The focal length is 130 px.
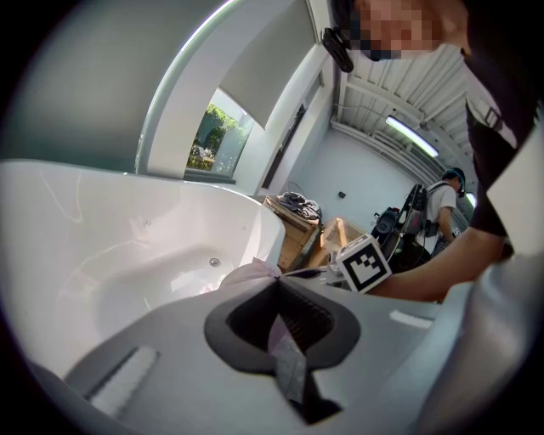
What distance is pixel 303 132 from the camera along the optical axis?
1.793 metres

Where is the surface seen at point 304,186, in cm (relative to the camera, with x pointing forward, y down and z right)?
(330.4, -87.7, 79.1)

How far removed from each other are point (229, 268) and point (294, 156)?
6.084ft

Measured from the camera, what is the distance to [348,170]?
287.1 centimetres

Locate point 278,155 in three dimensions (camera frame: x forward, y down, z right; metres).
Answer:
(1.970, -1.057, 0.056)

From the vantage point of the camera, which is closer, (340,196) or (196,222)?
(196,222)

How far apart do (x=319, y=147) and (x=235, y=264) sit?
10.918 ft

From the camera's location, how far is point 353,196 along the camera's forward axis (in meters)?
2.958

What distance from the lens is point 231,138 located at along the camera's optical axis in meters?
1.120

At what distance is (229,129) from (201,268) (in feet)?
3.915

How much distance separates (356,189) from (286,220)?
2.869 meters

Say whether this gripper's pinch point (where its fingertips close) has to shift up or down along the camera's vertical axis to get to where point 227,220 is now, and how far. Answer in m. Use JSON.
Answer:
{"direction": "up", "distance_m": 0.046}

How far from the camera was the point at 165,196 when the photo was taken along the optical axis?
478 millimetres

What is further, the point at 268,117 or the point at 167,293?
the point at 268,117

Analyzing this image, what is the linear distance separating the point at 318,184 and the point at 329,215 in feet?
2.819

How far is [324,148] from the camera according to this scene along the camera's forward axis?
2948 mm

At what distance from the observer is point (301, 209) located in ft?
3.606

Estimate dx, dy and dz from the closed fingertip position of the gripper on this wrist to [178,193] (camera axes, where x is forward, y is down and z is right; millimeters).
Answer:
(430, -182, -482)

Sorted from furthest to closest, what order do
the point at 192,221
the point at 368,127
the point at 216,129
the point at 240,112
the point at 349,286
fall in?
the point at 368,127
the point at 240,112
the point at 216,129
the point at 192,221
the point at 349,286

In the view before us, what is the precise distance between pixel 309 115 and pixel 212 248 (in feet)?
7.508

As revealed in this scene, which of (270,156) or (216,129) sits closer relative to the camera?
(216,129)

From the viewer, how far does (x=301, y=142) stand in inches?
72.25

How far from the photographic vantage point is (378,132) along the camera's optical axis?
6.891ft

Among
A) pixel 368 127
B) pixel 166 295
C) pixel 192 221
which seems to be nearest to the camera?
pixel 166 295

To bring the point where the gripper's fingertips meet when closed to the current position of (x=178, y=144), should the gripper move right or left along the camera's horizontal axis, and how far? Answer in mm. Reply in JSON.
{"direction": "left", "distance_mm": 453}

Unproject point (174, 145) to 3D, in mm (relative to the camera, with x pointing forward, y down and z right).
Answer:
(444, -334, -452)

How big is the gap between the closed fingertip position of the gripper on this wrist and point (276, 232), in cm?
49.6
